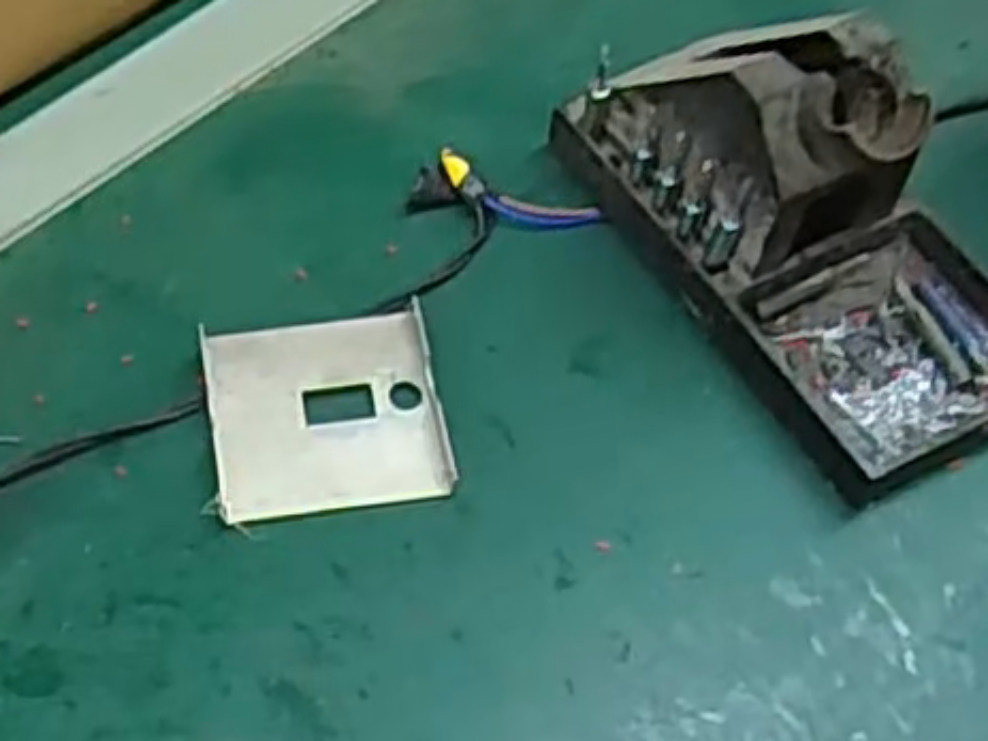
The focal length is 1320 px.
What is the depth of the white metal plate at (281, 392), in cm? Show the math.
Endpoints: (210, 430), (441, 399)
Actual span ~ 7.0 cm
Apparent span = sqrt((441 - 210)**2 + (430 - 399)**2) = 233 px
Distance from the camera = focal length * actual span / apparent span = 1320 * 7.0 / 233 = 39.7 cm
